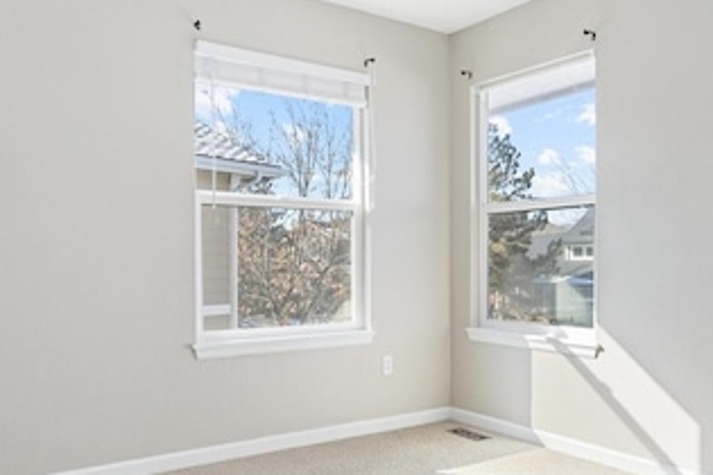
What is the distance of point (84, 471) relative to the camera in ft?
10.7

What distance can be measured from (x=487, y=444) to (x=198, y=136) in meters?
2.28

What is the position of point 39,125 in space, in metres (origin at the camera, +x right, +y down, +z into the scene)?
(-1.39, -0.49, 3.21)

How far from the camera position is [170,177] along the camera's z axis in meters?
3.57

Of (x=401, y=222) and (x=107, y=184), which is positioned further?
(x=401, y=222)

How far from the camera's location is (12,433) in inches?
122

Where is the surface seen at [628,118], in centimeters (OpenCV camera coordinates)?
(133, -58, 353)

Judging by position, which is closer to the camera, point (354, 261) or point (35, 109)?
point (35, 109)

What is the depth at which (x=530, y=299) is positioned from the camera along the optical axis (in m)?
4.16

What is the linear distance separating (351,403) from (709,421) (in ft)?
6.22

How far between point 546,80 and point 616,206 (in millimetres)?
906

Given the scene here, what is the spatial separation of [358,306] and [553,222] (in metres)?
1.22

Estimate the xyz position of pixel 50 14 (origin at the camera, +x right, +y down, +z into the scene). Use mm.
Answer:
(-1350, -983, 3259)

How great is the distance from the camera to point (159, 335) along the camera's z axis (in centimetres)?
350

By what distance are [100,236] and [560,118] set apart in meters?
2.48

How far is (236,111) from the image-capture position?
386cm

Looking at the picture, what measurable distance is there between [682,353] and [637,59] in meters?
1.41

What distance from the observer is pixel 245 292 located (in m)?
3.86

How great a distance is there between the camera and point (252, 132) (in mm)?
3929

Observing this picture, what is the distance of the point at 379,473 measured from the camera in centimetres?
345

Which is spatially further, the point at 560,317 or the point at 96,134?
the point at 560,317
